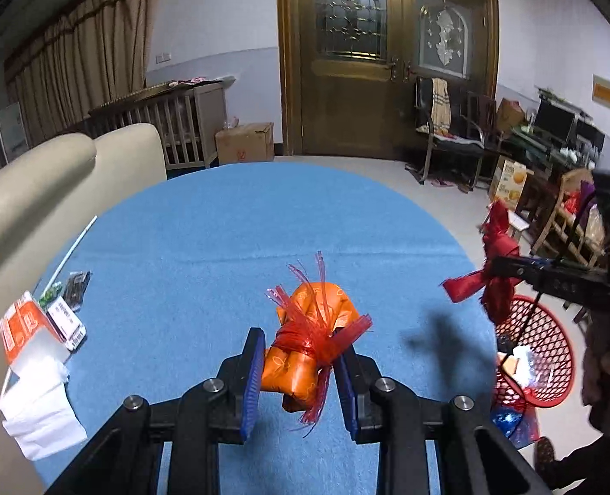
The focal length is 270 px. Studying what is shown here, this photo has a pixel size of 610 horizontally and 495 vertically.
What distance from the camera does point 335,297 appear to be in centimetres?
13.7

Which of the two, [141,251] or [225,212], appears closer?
[141,251]

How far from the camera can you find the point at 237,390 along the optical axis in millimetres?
73

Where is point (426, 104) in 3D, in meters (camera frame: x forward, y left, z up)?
(2.091, -1.164, 1.379)

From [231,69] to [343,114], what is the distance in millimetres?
1174

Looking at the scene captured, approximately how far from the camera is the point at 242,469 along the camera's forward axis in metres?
0.174

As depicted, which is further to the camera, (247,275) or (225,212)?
(225,212)

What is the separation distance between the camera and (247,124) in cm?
238.9

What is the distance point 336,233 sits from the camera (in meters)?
0.463

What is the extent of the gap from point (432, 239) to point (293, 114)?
2336 mm

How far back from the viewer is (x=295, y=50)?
197.8cm

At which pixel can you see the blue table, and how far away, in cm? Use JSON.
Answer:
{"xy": [218, 247], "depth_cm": 43.4}

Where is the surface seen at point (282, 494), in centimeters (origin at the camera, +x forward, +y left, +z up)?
(15.6, 1.7, -21.3)

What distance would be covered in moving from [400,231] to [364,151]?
239.2 cm

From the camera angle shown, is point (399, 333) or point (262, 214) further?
point (262, 214)

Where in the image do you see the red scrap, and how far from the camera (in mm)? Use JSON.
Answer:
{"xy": [501, 245], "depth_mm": 211}

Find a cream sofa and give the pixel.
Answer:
(23, 195)

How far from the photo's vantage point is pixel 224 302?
33.9 centimetres

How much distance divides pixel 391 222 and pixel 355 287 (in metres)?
0.199

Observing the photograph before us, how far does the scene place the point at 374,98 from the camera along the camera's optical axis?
88.55 inches
